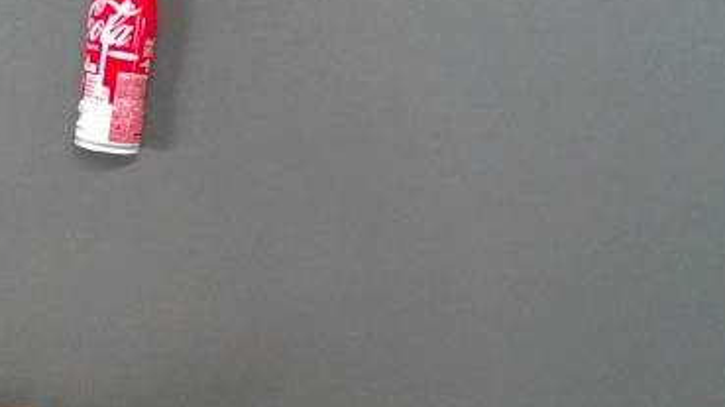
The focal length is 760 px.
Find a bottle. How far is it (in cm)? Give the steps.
Location: (114, 71)
Endpoints: (86, 25), (155, 33)
Size in the image = sqrt((155 - 86)^2 + (33 - 25)^2) = 69 px
Real size ≈ 5.2 cm
Distance from the camera = focal length * real size / size in the image = 760 * 5.2 / 69 = 57.3 cm
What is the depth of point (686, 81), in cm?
62.2
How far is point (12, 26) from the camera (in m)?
0.623
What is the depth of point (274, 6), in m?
0.615
